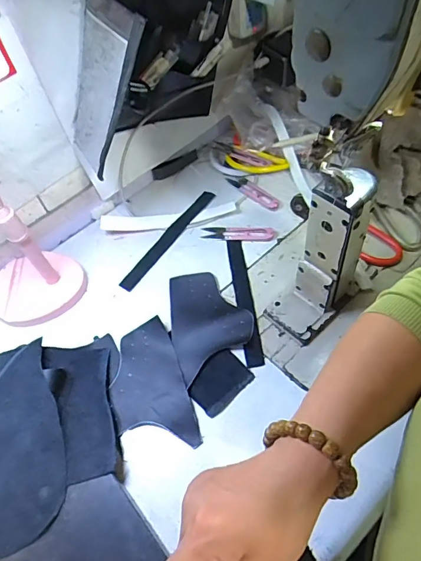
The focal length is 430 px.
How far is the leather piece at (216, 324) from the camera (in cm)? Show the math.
Edge pixels: (188, 274), (188, 389)
Actual size: about 14.4 cm
Size in the image = 389 - 274 = 115 px
Depth = focal length * actual size / size in the image = 430 * 14.4 / 115 = 53.8 cm
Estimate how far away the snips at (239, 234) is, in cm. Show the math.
Edge pixels: (202, 235), (277, 237)
Actual size: about 10.7 cm
Size in the image = sqrt((277 - 202)^2 + (237 - 235)^2) = 75 px
Depth = focal length * actual size / size in the image = 430 * 10.7 / 75 = 61.3 cm
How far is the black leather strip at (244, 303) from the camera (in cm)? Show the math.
Edge pixels: (233, 240), (256, 367)
Actual size: about 16.6 cm
Size in the image = sqrt((256 - 233)^2 + (367 - 240)^2) = 129 px
Depth = focal length * actual size / size in the image = 430 * 16.6 / 129 = 55.3 cm
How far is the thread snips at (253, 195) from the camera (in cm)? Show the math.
Edge pixels: (228, 177), (276, 210)
Actual size: about 8.9 cm
Size in the image = sqrt((276 - 228)^2 + (210 - 177)^2) = 58 px
Depth = focal length * actual size / size in the image = 430 * 8.9 / 58 = 66.0 cm
